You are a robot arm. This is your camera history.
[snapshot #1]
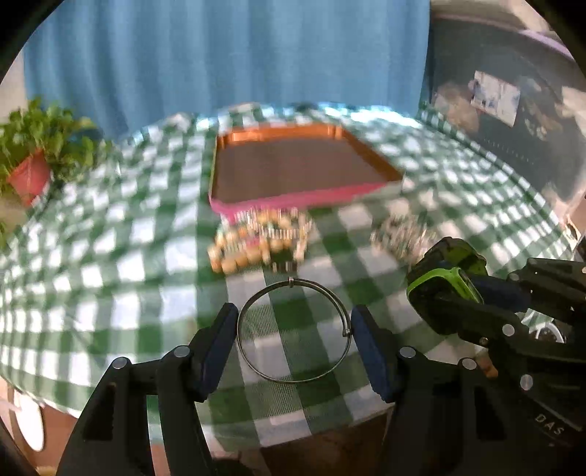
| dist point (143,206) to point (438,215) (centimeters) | 38.2 |
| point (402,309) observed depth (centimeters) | 16.3 |
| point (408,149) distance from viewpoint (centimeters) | 37.6 |
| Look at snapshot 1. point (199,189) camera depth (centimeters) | 26.3 |
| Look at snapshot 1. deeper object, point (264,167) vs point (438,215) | point (264,167) |
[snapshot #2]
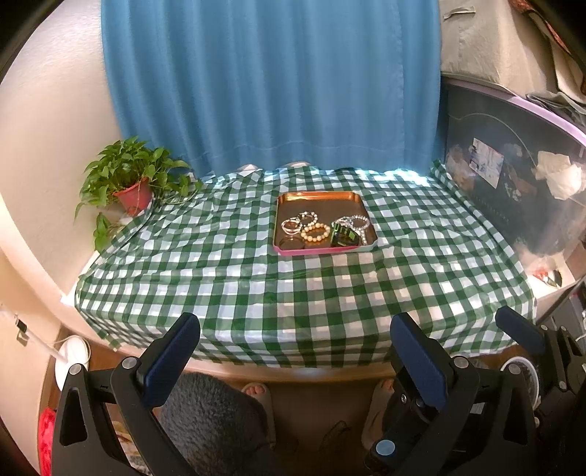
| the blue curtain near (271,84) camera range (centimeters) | 60.6 |
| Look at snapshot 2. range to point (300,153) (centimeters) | 82.4 |
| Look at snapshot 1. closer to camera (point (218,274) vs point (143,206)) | point (218,274) |
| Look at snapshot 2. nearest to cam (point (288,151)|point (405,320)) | point (405,320) |
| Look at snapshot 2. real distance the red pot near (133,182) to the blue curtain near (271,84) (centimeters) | 58.7 |
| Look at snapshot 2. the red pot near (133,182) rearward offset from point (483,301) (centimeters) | 26.6 |
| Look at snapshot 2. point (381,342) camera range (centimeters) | 37.3 |
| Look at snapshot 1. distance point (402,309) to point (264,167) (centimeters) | 26.3 |
